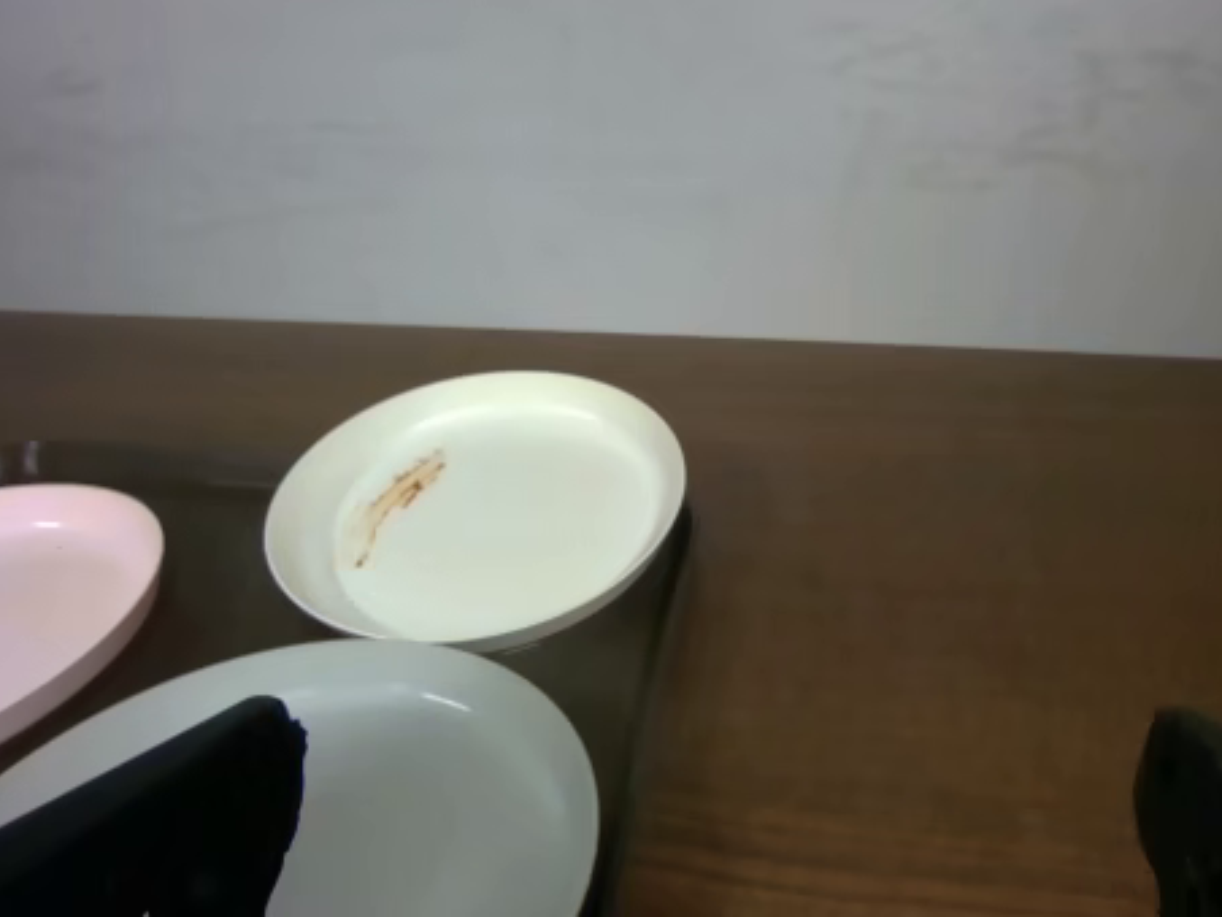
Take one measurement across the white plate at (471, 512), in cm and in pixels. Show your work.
Actual size ≈ 18.5 cm
Edge pixels: (269, 511), (677, 511)
Size in the image = 677 - 269 = 408 px
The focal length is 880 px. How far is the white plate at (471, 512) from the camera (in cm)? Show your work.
Distance = focal length · actual size / size in the image = 880 · 18.5 / 408 = 39.9 cm
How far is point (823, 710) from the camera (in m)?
0.326
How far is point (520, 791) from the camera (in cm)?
29.1
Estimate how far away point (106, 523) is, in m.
0.405
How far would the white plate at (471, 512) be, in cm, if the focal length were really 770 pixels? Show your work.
Distance = focal length · actual size / size in the image = 770 · 18.5 / 408 = 34.9 cm
